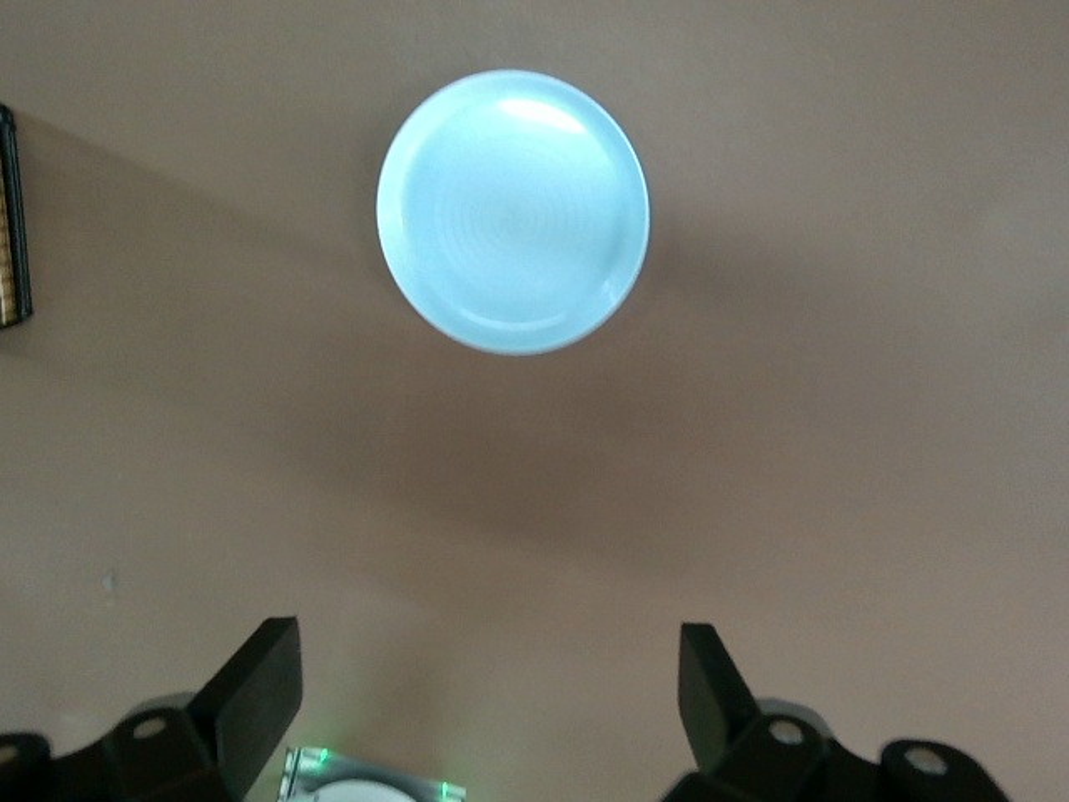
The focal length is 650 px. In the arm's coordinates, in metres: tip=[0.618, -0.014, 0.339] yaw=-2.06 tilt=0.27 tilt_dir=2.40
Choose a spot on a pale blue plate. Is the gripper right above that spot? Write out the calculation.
Pale blue plate: pixel (513, 201)
Spot straight below the gripper: (549, 317)
Gap right in the image ≈ -0.024 m
Gap up in the image ≈ 0.083 m
Image right, in the arm's axes = (cos(yaw), sin(yaw)) = (cos(-2.06), sin(-2.06)) = (-0.470, -0.883)
Image up, in the arm's axes = (-sin(yaw), cos(yaw)) = (0.883, -0.470)
Move = gap right × image right + gap up × image up = -0.024 × (-0.470, -0.883) + 0.083 × (0.883, -0.470) = (0.085, -0.018) m
Goal = tip + move = (0.618, -0.014) + (0.085, -0.018) = (0.703, -0.032) m
Distance to move = √(0.085² + (-0.018)²) = 0.087 m
Lined up (within 0.02 m)? 0.087 ≥ 0.02, so no
